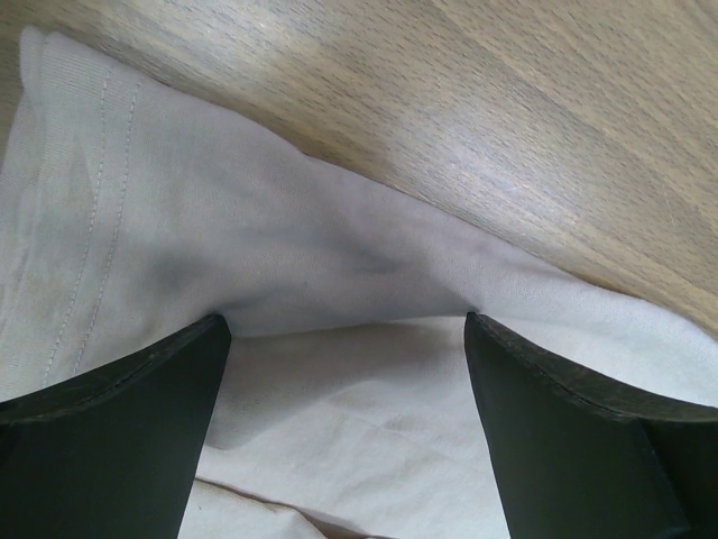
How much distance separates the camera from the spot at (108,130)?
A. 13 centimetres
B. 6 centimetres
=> A. 13 centimetres
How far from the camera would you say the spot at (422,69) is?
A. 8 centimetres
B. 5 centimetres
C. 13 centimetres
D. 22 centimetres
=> C. 13 centimetres
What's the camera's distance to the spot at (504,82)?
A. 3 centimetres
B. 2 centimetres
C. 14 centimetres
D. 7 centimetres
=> C. 14 centimetres
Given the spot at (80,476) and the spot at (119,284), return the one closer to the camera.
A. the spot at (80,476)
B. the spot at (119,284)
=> A. the spot at (80,476)
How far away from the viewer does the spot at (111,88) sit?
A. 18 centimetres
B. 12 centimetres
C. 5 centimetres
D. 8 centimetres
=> B. 12 centimetres
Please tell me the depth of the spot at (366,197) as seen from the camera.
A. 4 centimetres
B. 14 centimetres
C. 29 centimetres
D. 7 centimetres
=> B. 14 centimetres
